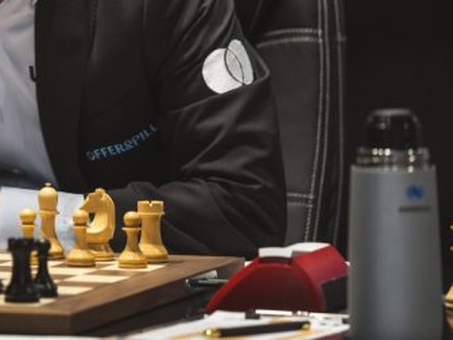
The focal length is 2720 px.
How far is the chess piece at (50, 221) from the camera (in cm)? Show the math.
Opposite edges: (46, 184), (54, 258)
Actual span ≈ 9.1 cm
Span in the image = √((54 − 46)² + (258 − 184)²) = 74 px
Depth = focal length × actual span / span in the image = 2720 × 9.1 / 74 = 334.5 cm
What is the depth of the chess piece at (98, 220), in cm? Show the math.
Opposite edges: (95, 189), (107, 260)
Actual span ≈ 8.8 cm
Span in the image = √((107 − 95)² + (260 − 189)²) = 72 px
Depth = focal length × actual span / span in the image = 2720 × 8.8 / 72 = 332.4 cm
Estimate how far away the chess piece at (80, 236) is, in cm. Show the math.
Opposite edges: (75, 210), (84, 267)
Actual span ≈ 6.8 cm
Span in the image = √((84 − 75)² + (267 − 210)²) = 58 px
Depth = focal length × actual span / span in the image = 2720 × 6.8 / 58 = 318.9 cm
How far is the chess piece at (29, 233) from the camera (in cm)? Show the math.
Opposite edges: (30, 208), (31, 266)
Actual span ≈ 6.5 cm
Span in the image = √((31 − 30)² + (266 − 208)²) = 58 px
Depth = focal length × actual span / span in the image = 2720 × 6.5 / 58 = 304.8 cm
